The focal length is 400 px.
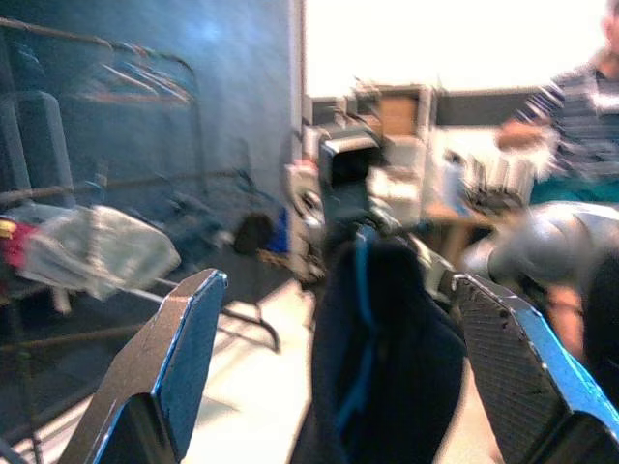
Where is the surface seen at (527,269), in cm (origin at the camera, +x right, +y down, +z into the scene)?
(19.0, 3.4, 34.7)

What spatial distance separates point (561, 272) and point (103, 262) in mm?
1120

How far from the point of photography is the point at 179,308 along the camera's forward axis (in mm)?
83

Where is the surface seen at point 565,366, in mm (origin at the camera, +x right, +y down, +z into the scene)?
(46, 25, 71)

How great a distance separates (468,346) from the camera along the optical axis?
0.103 m

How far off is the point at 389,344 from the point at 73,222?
114.3cm

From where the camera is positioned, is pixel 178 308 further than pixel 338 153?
No

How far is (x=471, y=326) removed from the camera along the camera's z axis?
10.2cm

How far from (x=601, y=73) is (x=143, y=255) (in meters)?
1.575

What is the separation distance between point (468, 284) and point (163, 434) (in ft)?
0.263

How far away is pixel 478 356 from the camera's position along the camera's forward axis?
96 mm

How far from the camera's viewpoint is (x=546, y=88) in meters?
1.442

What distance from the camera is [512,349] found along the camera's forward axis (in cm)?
8.1

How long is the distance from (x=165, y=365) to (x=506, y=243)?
14.65 inches

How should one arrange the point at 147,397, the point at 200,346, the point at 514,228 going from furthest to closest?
the point at 514,228 → the point at 200,346 → the point at 147,397

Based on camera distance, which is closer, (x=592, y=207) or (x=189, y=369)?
(x=189, y=369)

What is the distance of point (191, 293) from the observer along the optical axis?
0.297 feet

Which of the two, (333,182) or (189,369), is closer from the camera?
(189,369)

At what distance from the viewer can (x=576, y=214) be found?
31.9 cm

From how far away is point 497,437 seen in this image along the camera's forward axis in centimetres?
8.3

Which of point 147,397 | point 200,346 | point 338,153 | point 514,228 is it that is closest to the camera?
point 147,397

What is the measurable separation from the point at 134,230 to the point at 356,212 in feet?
3.448

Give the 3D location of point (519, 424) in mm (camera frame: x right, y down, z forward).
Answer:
(40, 38, 75)
